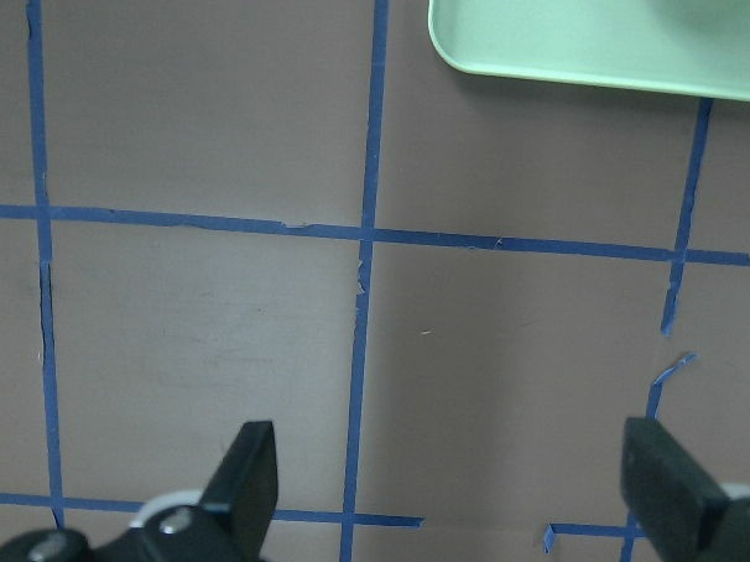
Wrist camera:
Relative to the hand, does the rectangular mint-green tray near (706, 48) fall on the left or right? right
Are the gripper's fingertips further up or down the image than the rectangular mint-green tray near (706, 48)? down
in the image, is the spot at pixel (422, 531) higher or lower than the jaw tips lower
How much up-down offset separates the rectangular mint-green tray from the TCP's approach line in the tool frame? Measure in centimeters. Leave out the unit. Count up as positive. +15.7
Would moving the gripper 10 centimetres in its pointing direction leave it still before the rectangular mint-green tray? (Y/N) Y
